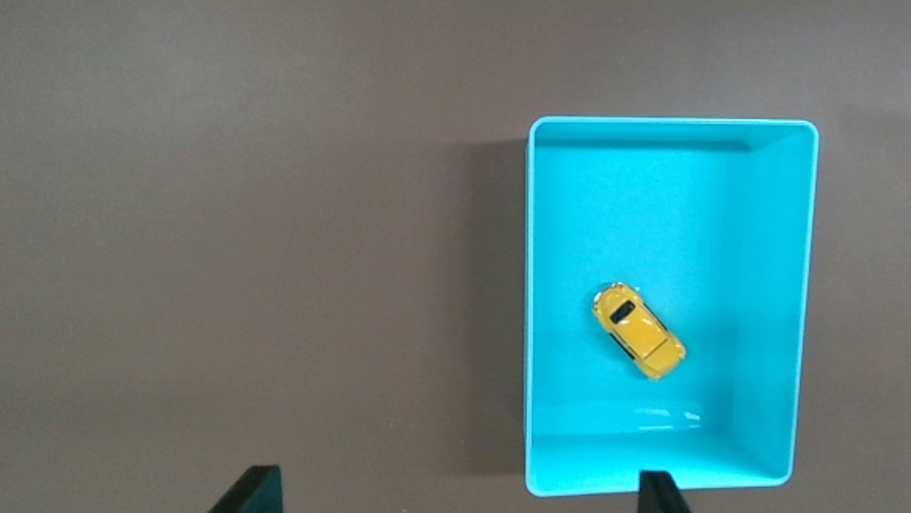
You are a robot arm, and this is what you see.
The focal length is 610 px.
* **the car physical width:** 4.2 cm
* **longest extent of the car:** 10.2 cm
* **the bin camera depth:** 54.3 cm
